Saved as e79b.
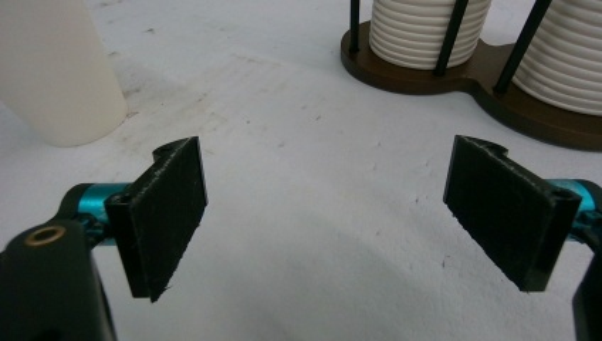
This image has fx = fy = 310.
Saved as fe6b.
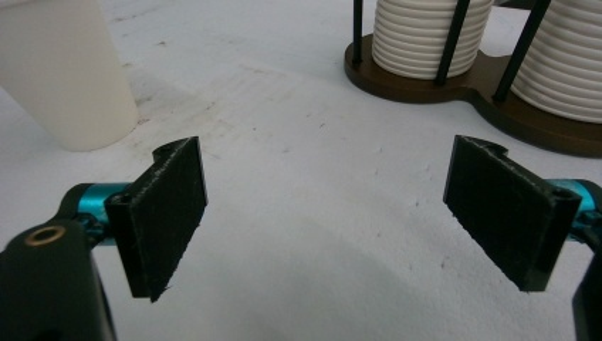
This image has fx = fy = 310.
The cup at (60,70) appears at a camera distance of 16.0 cm.
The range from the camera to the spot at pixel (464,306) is 11.5 cm.
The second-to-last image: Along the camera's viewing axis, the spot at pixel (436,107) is 19.5 cm out.
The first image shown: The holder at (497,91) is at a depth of 18.6 cm.
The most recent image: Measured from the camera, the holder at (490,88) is 20.1 cm away.
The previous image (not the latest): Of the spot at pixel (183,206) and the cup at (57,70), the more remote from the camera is the cup at (57,70).
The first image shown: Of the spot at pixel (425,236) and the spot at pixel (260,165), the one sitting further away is the spot at pixel (260,165).
